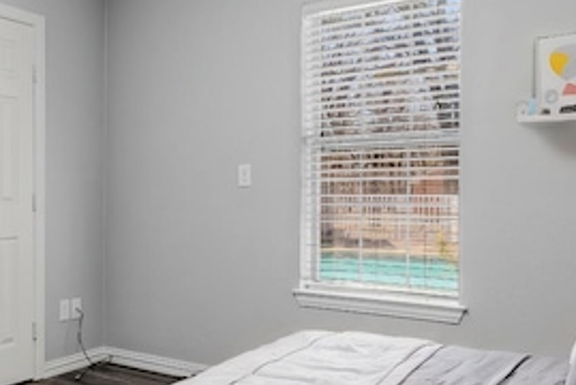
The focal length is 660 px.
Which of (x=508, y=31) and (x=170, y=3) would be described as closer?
(x=508, y=31)

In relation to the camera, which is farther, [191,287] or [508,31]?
[191,287]

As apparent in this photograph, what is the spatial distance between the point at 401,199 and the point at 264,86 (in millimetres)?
1048

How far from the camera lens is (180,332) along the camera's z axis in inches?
166

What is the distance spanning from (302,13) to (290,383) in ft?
7.70

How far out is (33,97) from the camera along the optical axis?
3939 mm

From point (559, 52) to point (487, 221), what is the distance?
0.83 m

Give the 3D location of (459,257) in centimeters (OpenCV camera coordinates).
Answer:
(83, 33, 348)

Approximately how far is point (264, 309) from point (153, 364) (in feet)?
3.09

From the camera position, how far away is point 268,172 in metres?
3.94

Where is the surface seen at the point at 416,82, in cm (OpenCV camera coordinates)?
(64, -57, 360)

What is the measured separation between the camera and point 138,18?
4402 mm

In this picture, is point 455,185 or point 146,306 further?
point 146,306

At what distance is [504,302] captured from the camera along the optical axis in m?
3.35

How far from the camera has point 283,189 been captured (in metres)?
3.90

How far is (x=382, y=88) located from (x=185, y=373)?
2.13 metres

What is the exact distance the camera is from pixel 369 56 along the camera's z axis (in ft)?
12.2

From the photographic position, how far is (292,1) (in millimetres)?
3868

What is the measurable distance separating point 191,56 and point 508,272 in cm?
224

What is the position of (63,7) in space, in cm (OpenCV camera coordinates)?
(-149, -122, 418)

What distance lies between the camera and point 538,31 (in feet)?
10.7
